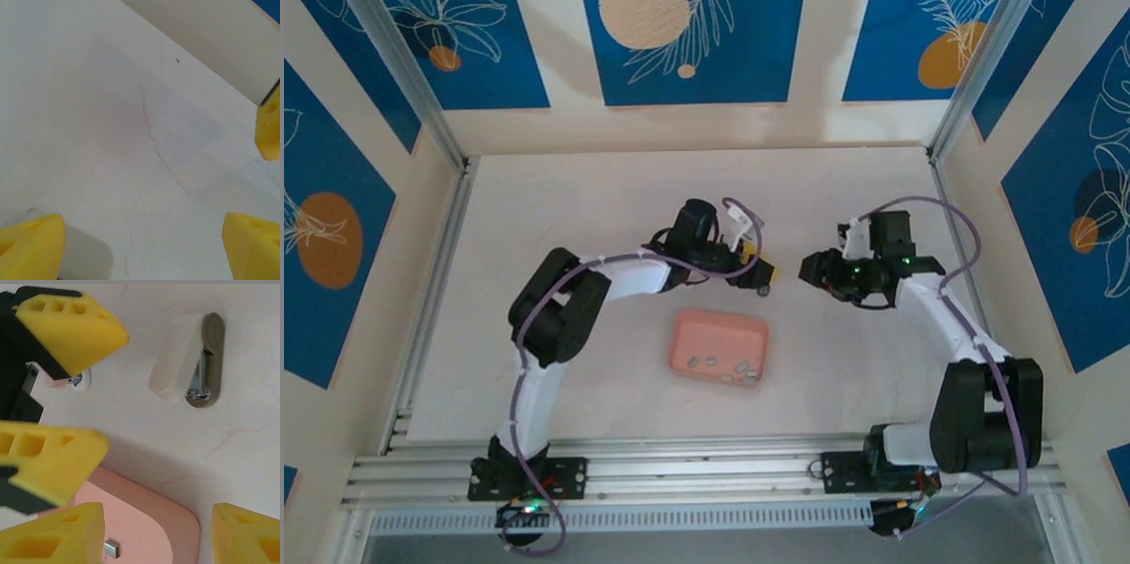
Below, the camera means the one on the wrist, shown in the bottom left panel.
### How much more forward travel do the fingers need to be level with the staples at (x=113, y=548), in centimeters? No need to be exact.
Approximately 13 centimeters.

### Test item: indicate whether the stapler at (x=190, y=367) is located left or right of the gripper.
It's right for the stapler at (x=190, y=367).

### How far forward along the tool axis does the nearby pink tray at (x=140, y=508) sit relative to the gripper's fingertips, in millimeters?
96 millimeters in the pointing direction.

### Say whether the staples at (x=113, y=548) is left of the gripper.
Yes

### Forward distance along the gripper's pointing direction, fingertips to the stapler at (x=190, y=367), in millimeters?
113 millimeters.

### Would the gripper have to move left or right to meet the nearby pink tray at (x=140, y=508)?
Left, as far as I can tell.

